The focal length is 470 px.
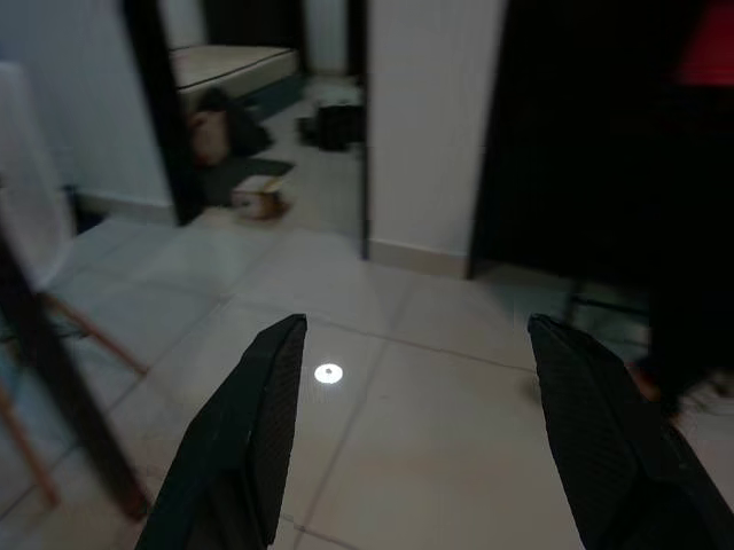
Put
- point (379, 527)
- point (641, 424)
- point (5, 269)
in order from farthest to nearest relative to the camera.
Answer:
point (379, 527), point (5, 269), point (641, 424)

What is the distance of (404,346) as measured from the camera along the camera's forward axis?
43.97 inches

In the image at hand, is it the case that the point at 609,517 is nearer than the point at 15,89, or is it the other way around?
the point at 609,517

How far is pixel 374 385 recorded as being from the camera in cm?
102.5

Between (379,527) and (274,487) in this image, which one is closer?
(274,487)

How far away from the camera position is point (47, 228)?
0.821 m

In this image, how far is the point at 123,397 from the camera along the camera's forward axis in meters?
1.026

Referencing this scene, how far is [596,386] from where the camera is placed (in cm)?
7.9

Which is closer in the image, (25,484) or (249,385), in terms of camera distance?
(249,385)

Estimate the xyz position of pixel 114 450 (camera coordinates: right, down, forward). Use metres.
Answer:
(-0.406, 0.289, 0.736)

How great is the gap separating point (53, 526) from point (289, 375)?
100.6cm

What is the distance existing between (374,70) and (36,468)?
1061 millimetres

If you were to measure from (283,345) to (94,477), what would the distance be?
101.5 cm

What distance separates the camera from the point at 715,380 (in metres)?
1.012

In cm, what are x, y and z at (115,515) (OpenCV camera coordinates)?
(-45.5, 44.0, 83.0)

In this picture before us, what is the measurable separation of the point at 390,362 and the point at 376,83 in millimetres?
663

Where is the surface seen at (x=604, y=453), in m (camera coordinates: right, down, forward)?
(0.037, 0.029, 0.073)

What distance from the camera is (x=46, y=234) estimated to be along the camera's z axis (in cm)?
82.0

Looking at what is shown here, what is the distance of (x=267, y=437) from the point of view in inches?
3.00

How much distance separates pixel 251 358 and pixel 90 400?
0.717 meters

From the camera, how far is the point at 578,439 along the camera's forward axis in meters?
0.080

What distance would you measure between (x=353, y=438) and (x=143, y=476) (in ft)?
1.330

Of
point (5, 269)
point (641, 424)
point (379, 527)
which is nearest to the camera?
point (641, 424)
